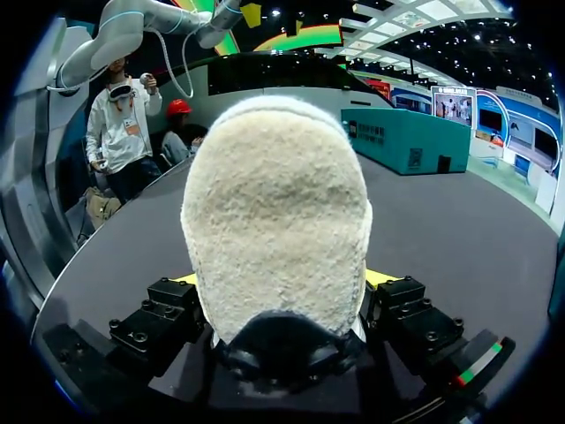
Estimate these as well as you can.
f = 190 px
Q: Pixel (x=327, y=108) is how far from the camera?
A: It's 2.34m away.
Q: Estimate the camera's range to pixel (x=423, y=141).
A: The camera is 0.31m from pixel (x=423, y=141).
Q: For this photo, is pixel (x=179, y=141) or pixel (x=394, y=199) closer to the camera?
A: It's pixel (x=394, y=199).
